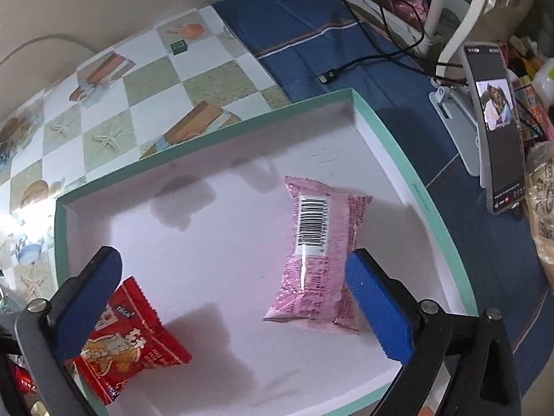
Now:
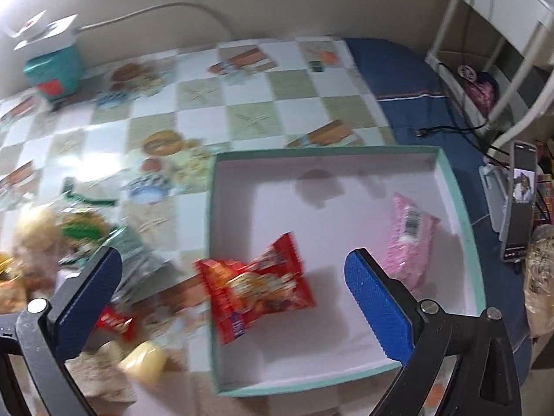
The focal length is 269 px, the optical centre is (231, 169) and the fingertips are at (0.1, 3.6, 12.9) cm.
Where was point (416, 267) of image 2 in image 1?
[327, 292]
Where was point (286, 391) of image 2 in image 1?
out of view
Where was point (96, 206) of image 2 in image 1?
out of view
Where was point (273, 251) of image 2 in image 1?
[113, 304]
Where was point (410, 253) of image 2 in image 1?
[314, 271]
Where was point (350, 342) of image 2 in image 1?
[263, 392]
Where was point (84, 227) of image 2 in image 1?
out of view
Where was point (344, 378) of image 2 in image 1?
out of view
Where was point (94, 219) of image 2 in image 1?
out of view
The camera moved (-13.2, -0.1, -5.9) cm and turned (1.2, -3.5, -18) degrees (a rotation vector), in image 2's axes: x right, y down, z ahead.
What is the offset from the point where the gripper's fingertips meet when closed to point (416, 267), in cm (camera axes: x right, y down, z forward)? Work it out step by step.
Match in image 1: (327, 292)
Lens distortion: too large to triangulate
Depth by eye ≈ 19.5 cm
Right of the camera ≈ 17.4 cm
Down from the camera ≈ 9.1 cm
Offset = (right, down, depth) - fingertips = (17.4, 9.1, 19.5) - (0.1, 3.6, 12.9) = (17.3, 5.5, 6.6) cm
Between the fingers? no
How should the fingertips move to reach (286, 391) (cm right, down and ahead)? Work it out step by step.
Match in image 1: out of view, so can't triangulate
Depth by eye ≈ 16.0 cm
Right of the camera ≈ 4.5 cm
Down from the camera ≈ 18.0 cm
Offset = (right, down, depth) - fingertips = (4.5, 18.0, 16.0) - (0.1, 3.6, 12.9) = (4.4, 14.4, 3.1) cm
Between the fingers? no
